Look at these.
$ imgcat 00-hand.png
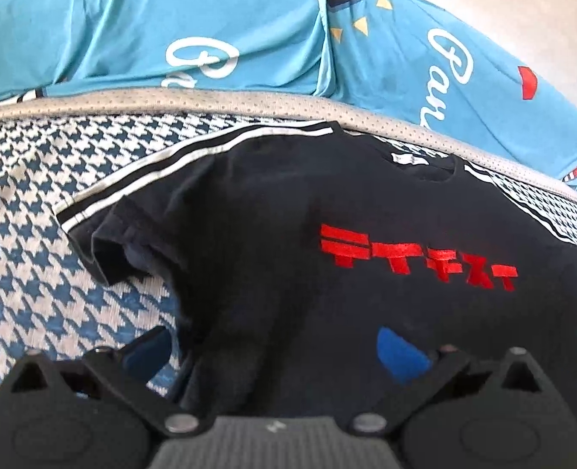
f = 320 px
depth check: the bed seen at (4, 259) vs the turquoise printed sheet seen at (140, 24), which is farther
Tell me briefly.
My answer is the turquoise printed sheet.

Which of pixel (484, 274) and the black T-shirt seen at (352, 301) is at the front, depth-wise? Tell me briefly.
It's the black T-shirt seen at (352, 301).

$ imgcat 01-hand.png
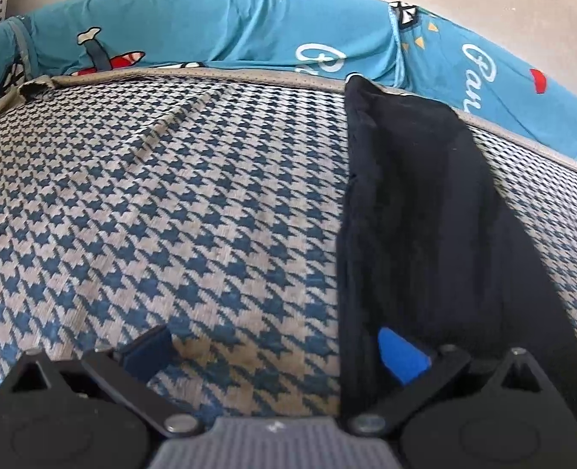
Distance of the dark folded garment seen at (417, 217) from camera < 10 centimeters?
No.

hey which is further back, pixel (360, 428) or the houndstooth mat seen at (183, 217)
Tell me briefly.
The houndstooth mat seen at (183, 217) is further away.

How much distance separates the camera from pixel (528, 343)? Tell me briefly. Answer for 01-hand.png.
The depth is 16.5 centimeters.

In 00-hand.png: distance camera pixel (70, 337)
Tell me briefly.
It's about 14.5 centimeters away.

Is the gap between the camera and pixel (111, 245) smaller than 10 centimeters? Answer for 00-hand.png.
No.

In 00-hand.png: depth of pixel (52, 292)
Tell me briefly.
Depth: 15.7 centimeters.

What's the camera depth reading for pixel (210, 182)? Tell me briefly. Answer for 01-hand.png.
24.9 centimeters, roughly.

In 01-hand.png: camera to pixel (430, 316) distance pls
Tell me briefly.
About 17.2 centimeters from the camera.

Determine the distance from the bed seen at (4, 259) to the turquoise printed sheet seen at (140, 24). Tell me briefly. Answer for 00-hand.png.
It comes to 26.0 centimeters.

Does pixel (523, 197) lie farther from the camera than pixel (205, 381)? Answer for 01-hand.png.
Yes.

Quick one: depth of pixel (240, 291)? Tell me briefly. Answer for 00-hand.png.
Around 17.2 centimeters.

